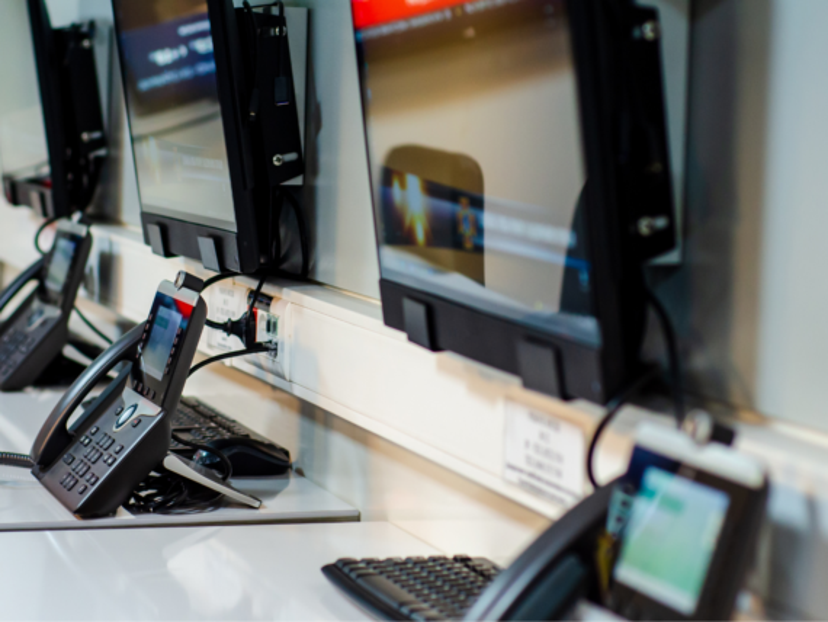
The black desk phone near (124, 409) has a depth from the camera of 132 cm.
